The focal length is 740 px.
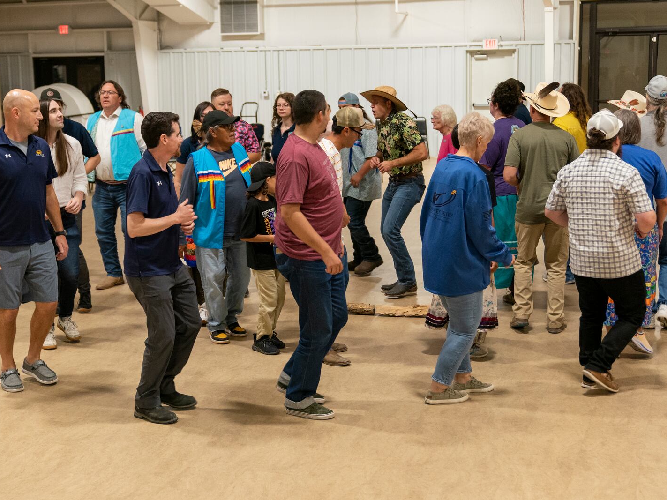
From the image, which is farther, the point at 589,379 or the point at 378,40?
the point at 378,40

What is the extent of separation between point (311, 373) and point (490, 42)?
11.4 metres

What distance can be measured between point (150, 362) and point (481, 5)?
12057 millimetres

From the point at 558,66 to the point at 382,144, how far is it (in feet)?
29.3

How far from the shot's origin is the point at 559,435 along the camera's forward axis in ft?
11.1

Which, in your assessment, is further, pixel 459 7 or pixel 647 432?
pixel 459 7

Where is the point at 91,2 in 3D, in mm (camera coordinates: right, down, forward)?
(-5184, -5295, 15976)

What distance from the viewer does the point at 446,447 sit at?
3.28m

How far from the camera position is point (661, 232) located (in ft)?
14.3

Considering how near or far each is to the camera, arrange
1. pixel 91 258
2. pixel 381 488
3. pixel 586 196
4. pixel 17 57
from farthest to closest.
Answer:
1. pixel 17 57
2. pixel 91 258
3. pixel 586 196
4. pixel 381 488

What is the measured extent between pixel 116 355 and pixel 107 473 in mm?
1602

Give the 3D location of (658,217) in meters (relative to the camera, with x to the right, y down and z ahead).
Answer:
(1.83, -0.18, 4.17)

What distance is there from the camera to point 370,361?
4440 millimetres

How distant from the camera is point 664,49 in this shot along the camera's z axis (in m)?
13.5

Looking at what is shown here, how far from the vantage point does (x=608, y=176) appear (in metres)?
3.59

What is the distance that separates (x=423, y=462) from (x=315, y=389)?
0.71 metres

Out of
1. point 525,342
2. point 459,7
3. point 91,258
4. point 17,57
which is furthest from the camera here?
point 17,57

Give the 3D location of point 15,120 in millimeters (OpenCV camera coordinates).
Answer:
(-1609, -654, 3777)

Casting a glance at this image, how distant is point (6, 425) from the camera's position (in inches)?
142

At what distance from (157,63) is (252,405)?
42.0ft

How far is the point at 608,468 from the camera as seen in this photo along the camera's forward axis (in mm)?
3050

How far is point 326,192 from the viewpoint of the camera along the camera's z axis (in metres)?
3.37
